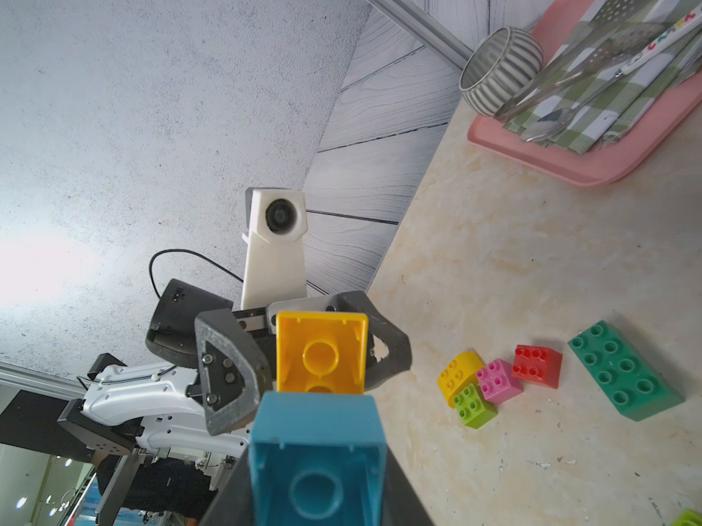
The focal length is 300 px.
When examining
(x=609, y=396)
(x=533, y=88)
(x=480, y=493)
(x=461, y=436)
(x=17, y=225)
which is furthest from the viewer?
(x=17, y=225)

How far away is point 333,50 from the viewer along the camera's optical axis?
2.466 ft

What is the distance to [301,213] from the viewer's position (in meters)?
0.199

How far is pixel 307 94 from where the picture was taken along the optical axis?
0.752 meters

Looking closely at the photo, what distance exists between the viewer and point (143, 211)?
0.660 metres

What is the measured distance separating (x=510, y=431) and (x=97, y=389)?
1.571 ft

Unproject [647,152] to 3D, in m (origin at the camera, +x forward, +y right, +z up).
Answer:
(0.292, 0.255, 0.089)

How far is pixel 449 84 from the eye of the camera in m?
0.681

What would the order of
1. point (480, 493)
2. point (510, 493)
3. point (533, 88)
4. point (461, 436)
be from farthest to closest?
point (533, 88), point (461, 436), point (480, 493), point (510, 493)

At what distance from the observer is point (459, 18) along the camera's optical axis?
63.2 centimetres

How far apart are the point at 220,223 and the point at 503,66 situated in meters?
0.628

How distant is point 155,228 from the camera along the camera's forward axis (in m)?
0.675

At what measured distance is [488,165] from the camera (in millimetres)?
485

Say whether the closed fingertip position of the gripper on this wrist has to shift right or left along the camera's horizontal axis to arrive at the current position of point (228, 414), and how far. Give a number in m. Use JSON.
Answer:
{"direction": "left", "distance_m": 0.054}

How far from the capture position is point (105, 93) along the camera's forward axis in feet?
1.936

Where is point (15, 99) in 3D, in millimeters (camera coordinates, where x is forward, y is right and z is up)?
(537, -672, 307)

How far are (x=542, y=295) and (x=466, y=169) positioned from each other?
268 millimetres

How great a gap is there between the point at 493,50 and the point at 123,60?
0.701m

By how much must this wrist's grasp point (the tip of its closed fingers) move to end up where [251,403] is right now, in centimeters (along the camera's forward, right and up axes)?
(3.7, -3.6, -0.5)

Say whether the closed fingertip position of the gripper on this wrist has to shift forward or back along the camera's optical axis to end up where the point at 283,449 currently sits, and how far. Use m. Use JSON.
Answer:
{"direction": "back", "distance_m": 0.030}

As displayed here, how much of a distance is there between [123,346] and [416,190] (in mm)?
800

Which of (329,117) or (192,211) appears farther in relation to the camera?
(329,117)

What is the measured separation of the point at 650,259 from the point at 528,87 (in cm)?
27.6

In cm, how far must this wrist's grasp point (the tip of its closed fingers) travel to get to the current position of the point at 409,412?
37.7

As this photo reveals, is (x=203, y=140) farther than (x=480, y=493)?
Yes

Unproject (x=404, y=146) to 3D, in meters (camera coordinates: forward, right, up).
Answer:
(0.697, 0.115, 0.243)

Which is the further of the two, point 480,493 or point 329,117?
point 329,117
